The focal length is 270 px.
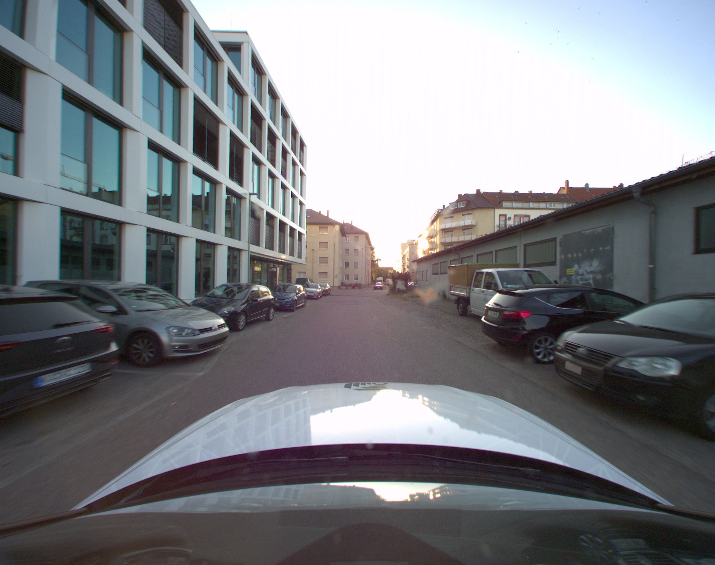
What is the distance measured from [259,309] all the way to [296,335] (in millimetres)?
2763

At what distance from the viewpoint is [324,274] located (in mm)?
49440

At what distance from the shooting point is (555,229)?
9.96 m

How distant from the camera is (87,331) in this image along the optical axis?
3.33 meters

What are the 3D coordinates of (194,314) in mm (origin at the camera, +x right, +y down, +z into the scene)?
(-3549, 711, 5663)

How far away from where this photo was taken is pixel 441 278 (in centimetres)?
2264

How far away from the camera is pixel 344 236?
6129cm

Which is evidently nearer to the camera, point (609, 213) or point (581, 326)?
point (581, 326)

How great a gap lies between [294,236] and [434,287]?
15.2 meters

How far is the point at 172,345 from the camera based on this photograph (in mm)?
4917

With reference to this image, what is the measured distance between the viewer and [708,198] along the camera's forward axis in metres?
5.68

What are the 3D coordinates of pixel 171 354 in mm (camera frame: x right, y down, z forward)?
(-3474, 1326, 4872)

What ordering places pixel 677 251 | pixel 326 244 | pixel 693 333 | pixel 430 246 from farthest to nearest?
pixel 430 246, pixel 326 244, pixel 677 251, pixel 693 333

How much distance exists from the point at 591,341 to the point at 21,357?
21.0 ft

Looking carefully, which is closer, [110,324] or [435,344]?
[110,324]

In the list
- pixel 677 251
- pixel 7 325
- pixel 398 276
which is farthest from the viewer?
pixel 398 276

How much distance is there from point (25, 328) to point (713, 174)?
11573 millimetres

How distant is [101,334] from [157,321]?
1.62 m

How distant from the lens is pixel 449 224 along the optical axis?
52.6 metres

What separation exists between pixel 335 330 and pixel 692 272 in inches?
345

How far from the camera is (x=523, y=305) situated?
524 centimetres

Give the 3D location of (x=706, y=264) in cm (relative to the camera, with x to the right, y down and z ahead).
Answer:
(732, -34, 569)
